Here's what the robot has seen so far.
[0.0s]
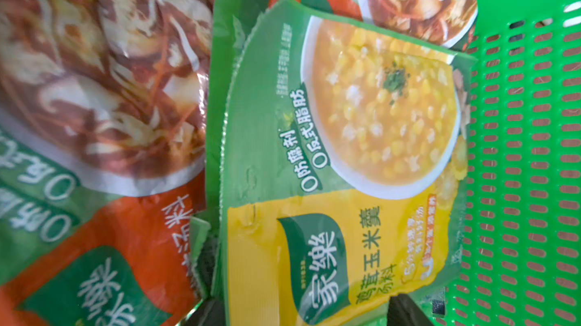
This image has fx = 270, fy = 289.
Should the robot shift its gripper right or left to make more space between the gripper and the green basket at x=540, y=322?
left
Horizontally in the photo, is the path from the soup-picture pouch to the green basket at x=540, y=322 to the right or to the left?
right
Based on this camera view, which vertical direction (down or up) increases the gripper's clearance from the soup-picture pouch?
down
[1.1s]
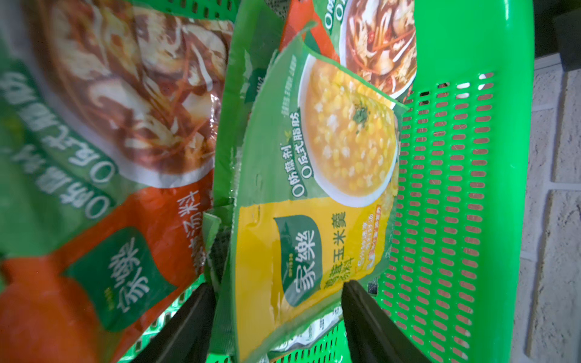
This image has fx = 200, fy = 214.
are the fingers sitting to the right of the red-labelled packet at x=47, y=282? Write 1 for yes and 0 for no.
1
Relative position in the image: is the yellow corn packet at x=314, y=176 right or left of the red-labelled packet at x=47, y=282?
right
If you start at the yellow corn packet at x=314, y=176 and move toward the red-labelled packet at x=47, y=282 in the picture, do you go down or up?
down
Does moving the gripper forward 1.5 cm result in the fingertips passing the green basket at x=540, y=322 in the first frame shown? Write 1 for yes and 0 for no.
0
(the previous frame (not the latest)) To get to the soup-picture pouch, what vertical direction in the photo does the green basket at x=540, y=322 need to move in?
up
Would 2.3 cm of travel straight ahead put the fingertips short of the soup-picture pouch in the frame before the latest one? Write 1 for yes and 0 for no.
1
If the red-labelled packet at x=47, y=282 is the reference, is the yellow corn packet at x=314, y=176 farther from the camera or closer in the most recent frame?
farther
